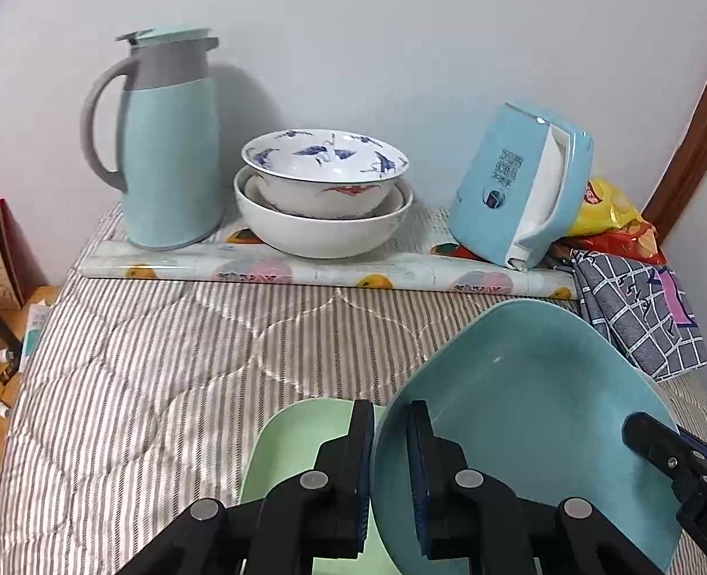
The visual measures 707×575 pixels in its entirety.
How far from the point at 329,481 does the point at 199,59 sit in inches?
14.64

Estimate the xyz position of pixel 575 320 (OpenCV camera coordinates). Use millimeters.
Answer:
(104, 14, 144)

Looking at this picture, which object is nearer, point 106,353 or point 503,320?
point 503,320

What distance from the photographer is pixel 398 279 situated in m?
0.363

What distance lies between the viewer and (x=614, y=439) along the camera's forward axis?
127 mm

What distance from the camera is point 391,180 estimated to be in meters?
0.336

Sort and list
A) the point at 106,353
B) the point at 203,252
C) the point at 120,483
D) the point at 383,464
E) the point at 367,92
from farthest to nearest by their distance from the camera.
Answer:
the point at 367,92
the point at 203,252
the point at 106,353
the point at 120,483
the point at 383,464

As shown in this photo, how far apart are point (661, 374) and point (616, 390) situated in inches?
14.31

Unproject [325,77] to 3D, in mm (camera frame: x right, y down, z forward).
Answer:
(-41, -264, 391)

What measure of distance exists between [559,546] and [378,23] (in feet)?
1.582

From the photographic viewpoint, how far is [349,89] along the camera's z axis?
1.331 feet

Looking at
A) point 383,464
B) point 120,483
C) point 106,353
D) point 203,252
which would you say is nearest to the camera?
point 383,464

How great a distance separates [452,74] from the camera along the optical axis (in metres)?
0.397

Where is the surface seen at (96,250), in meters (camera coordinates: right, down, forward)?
(-0.302, -0.051, 0.335)

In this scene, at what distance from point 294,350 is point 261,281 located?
83 mm

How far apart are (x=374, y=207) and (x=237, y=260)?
147mm

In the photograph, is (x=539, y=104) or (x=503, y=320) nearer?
(x=503, y=320)

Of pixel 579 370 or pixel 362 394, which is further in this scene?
pixel 362 394

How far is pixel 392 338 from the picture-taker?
329 mm

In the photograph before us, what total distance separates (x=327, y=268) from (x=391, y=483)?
0.271 metres

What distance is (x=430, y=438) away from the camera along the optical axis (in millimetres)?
92

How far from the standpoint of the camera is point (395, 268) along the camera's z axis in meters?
0.366

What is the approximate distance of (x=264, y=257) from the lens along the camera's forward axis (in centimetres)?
35.5
